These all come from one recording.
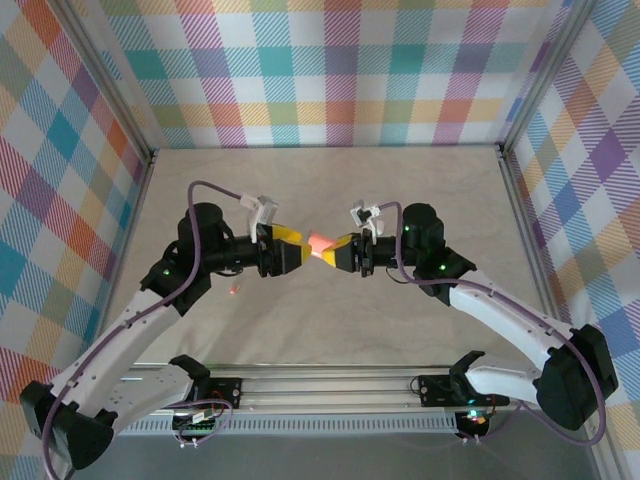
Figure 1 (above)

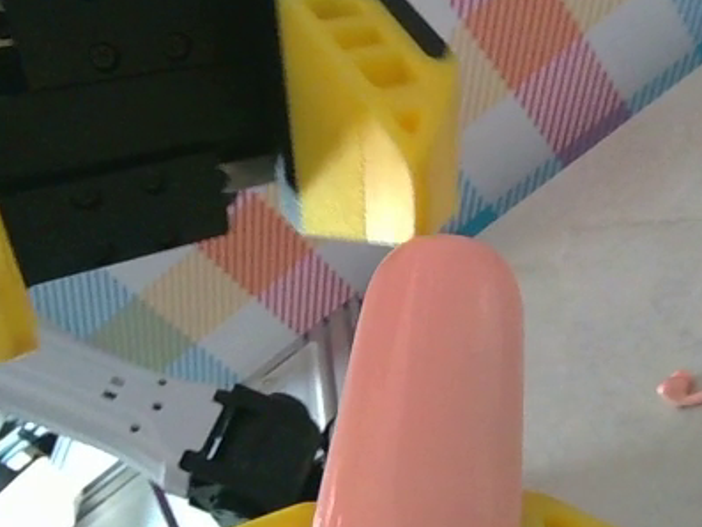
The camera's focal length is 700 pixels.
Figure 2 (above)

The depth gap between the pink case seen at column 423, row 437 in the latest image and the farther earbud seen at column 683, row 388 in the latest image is 33cm.
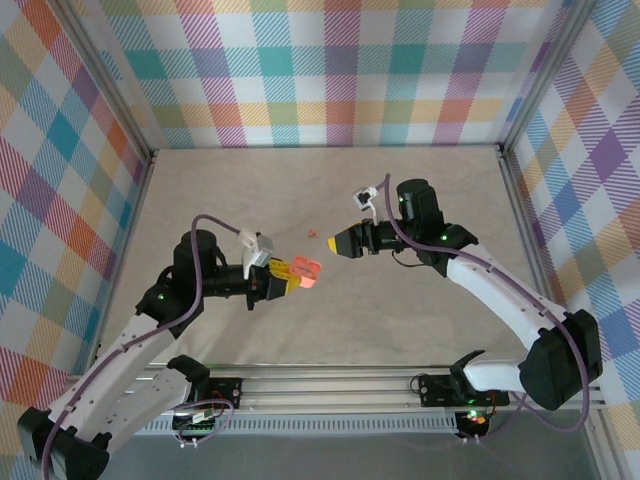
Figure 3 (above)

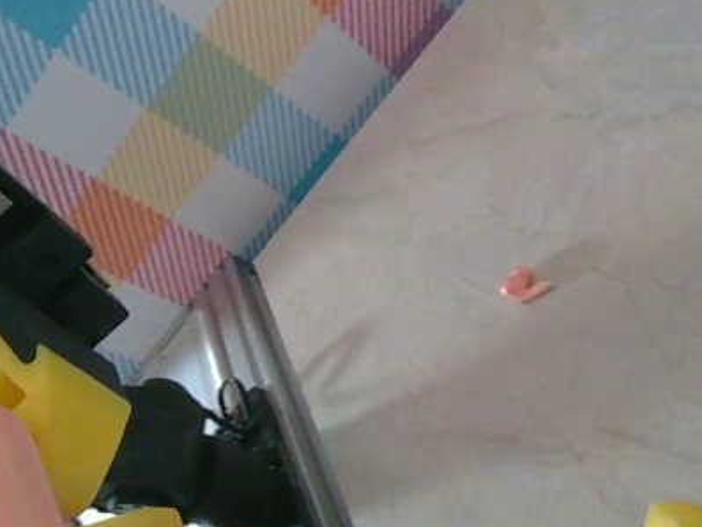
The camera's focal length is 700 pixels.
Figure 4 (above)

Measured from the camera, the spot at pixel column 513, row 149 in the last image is 51cm away.
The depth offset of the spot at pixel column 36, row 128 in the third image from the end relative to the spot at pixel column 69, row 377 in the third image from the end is -27cm.
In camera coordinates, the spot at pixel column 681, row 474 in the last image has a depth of 31cm.
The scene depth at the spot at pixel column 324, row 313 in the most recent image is 59cm.
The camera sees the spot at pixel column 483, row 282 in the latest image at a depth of 47cm.
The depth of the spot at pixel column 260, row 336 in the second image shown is 79cm.
